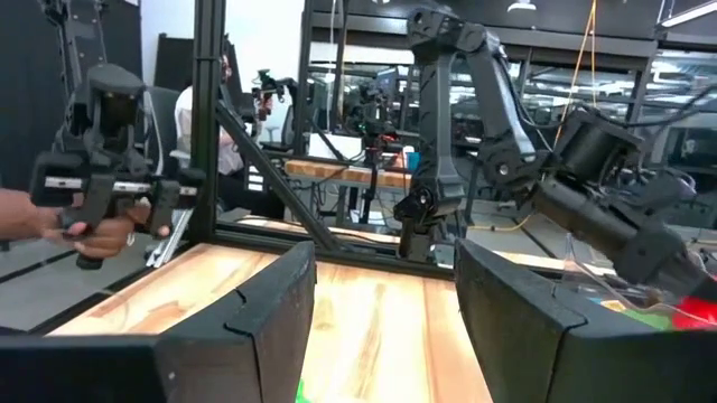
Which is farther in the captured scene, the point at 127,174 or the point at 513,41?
the point at 513,41

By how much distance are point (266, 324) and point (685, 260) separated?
43.1cm

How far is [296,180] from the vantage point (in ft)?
5.489

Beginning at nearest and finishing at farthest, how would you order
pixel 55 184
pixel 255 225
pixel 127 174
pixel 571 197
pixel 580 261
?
pixel 55 184 < pixel 127 174 < pixel 571 197 < pixel 580 261 < pixel 255 225

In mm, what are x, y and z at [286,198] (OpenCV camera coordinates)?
(-114, 2, 590)

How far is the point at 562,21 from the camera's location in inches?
149.11

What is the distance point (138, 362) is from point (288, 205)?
56.6 centimetres

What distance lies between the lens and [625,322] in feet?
0.207

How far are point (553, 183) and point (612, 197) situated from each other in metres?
0.060

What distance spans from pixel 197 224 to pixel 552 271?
0.598m

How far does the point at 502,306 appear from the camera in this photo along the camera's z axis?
0.083m

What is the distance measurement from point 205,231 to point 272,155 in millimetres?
1165

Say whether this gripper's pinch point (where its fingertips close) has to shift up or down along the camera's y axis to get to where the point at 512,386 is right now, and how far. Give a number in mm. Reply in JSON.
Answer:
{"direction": "down", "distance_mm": 22}

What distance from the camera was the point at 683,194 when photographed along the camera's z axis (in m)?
0.364

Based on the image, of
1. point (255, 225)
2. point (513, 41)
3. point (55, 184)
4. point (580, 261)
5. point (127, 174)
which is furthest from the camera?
point (513, 41)

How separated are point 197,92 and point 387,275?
1.349 ft

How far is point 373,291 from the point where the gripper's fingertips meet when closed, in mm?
419

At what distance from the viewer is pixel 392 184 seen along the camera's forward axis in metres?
1.577

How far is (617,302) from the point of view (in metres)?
0.413

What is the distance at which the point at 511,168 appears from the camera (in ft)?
1.454

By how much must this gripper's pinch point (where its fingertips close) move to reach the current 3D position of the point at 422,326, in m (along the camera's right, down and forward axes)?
(0.069, 0.137, 0.329)

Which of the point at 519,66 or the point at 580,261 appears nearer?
the point at 580,261

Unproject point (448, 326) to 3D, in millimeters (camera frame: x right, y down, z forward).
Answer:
(112, 157, 441)

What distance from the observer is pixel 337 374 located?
1.119 ft

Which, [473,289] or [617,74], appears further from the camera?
[617,74]

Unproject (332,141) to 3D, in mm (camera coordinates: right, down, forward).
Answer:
(-125, -282, 1846)

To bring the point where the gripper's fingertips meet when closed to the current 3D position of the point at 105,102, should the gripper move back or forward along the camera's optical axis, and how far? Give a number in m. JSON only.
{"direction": "forward", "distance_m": 0.226}
